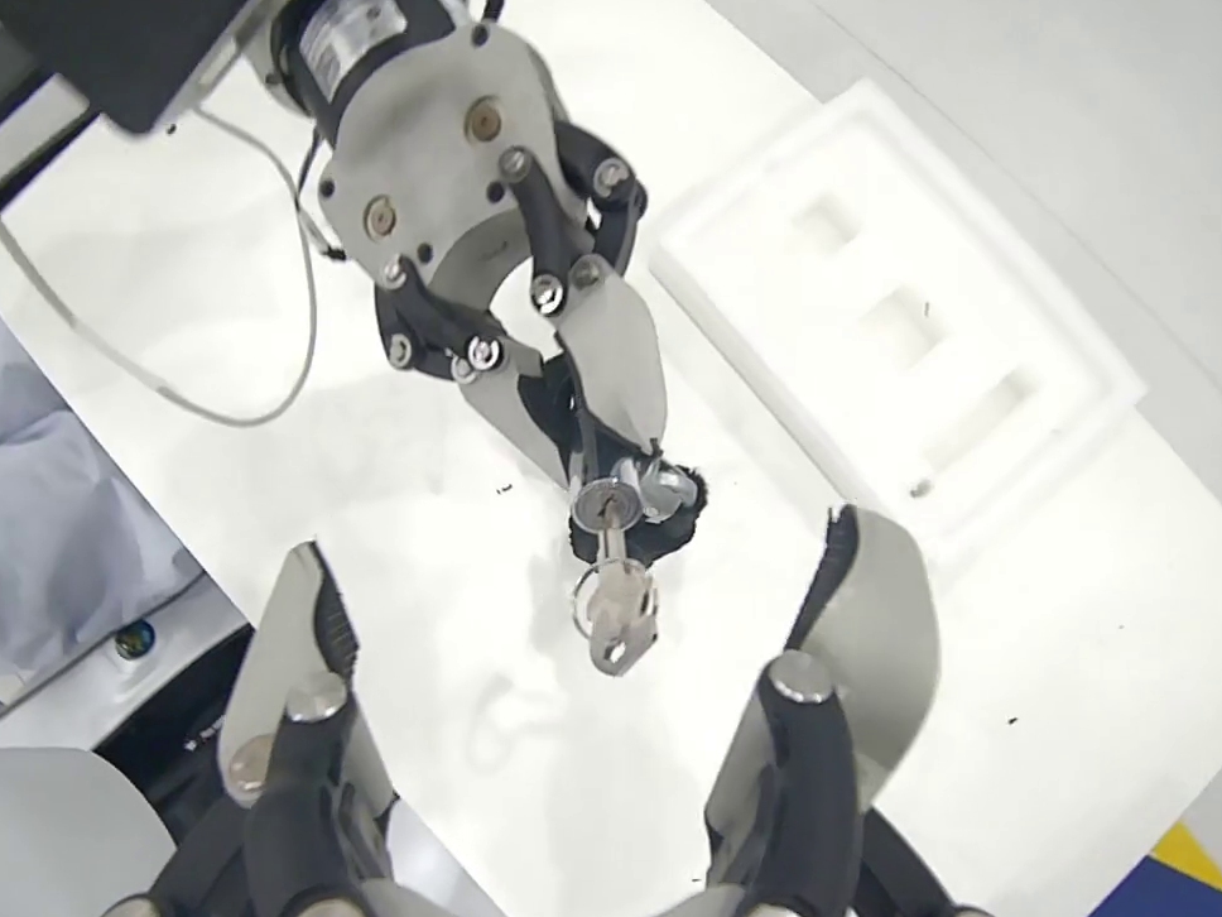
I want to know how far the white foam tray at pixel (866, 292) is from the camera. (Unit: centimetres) 43.3
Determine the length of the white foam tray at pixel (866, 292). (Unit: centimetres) 32.9
